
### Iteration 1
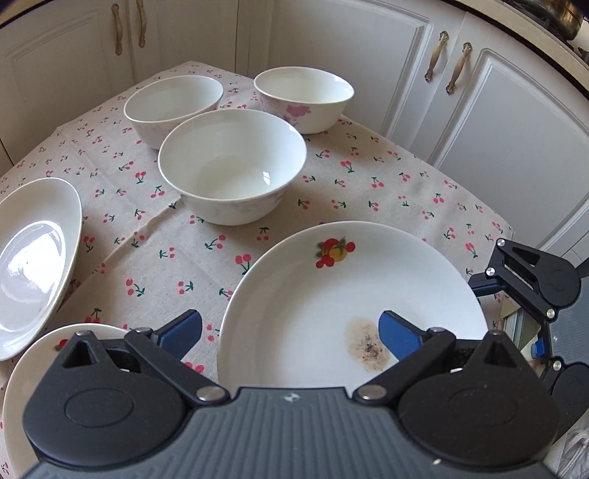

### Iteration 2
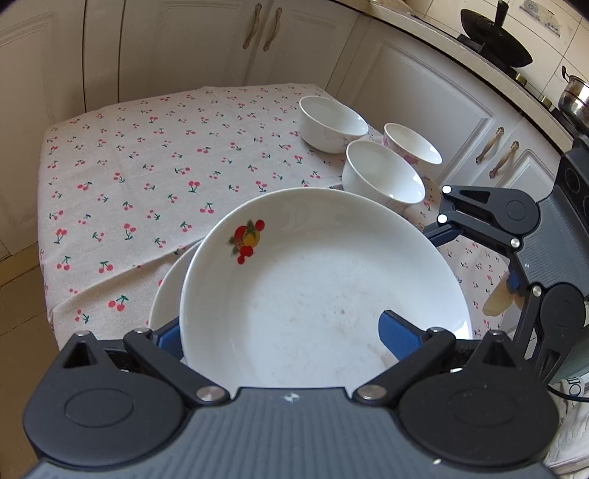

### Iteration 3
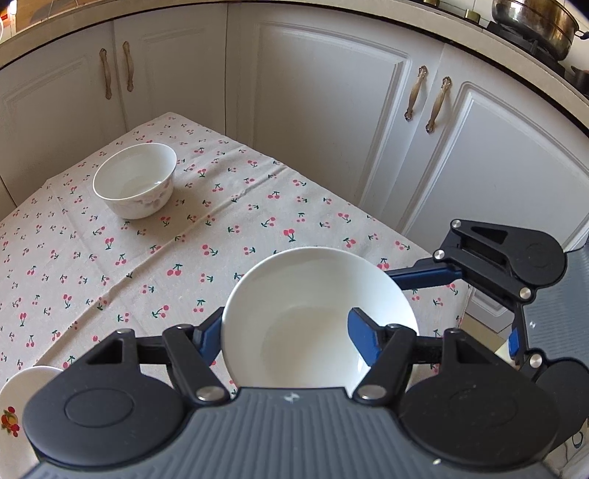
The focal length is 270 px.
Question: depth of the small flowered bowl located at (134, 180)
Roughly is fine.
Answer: 0.32 meters, roughly.

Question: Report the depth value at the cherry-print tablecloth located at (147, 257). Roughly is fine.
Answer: Maybe 0.26 meters.

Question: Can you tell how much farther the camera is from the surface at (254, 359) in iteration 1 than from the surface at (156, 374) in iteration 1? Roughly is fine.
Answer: The surface at (254, 359) in iteration 1 sits 0.08 meters further back.

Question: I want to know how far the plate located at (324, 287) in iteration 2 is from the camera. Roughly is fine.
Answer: About 0.18 meters from the camera.

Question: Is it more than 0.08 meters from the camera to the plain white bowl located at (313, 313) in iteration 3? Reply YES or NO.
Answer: YES

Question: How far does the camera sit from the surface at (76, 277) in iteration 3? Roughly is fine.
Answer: I'd say 0.23 meters.

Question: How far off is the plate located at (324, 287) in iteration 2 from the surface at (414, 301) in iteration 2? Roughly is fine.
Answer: 0.07 meters

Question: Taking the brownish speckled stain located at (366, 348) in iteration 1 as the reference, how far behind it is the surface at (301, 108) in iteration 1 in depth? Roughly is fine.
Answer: The gap is 0.07 meters.

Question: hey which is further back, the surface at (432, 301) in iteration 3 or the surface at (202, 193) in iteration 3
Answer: the surface at (202, 193) in iteration 3

